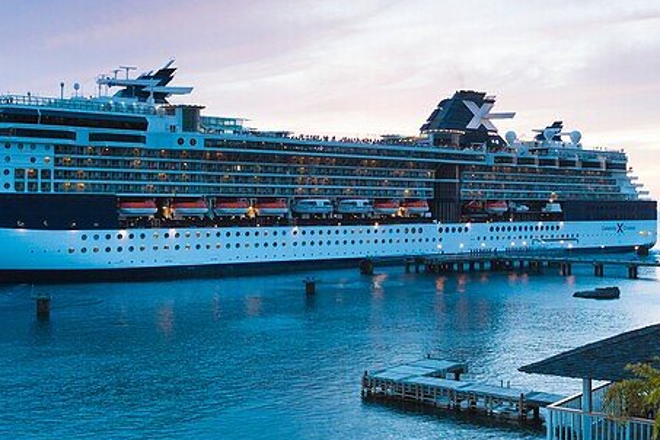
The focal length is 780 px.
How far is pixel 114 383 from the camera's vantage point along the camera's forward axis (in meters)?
36.4

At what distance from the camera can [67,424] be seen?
2985 centimetres

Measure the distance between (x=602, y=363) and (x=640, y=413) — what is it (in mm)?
1038

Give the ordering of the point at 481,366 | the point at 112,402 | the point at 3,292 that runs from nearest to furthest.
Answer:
the point at 112,402
the point at 481,366
the point at 3,292

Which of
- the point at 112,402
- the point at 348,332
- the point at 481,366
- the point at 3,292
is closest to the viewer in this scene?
the point at 112,402

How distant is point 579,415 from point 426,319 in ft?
141

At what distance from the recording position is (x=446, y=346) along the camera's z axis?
4594 centimetres

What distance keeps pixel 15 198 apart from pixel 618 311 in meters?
50.4

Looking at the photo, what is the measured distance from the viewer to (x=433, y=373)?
1443 inches

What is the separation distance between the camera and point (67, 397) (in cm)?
3403

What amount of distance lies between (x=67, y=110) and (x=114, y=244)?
509 inches

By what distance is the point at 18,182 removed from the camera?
67.4 metres

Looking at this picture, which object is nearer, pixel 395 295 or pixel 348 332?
pixel 348 332

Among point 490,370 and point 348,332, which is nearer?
point 490,370

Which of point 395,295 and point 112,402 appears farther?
point 395,295

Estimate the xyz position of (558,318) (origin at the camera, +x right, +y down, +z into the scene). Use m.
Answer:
(16.70, 7.21, 56.75)

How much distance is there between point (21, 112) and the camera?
226 ft

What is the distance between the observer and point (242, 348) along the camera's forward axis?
44.4 m

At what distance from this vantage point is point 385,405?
109 feet

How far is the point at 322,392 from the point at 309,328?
16251 millimetres

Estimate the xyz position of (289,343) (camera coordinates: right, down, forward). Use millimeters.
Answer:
(-2385, 7286, 46331)

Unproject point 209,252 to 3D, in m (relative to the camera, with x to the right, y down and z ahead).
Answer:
(-12.20, 3.36, 79.49)

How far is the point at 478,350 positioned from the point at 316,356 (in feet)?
30.7
